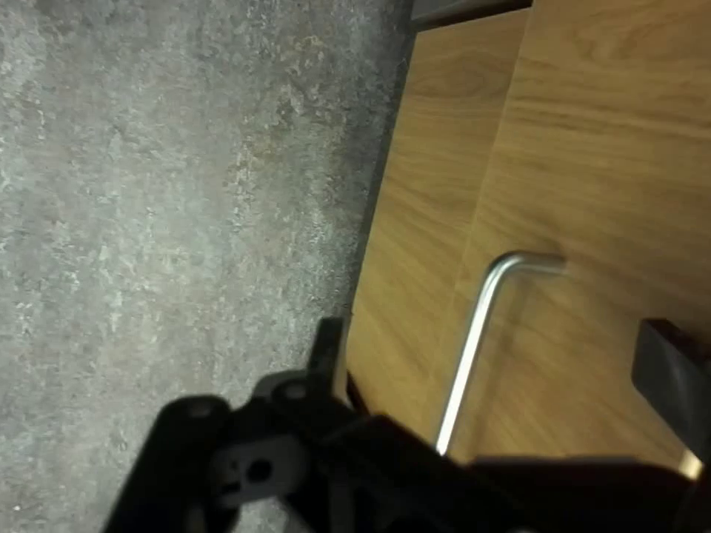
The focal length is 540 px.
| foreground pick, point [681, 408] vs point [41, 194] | point [681, 408] |
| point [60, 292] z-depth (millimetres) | 869 |
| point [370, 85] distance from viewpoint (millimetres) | 903 |
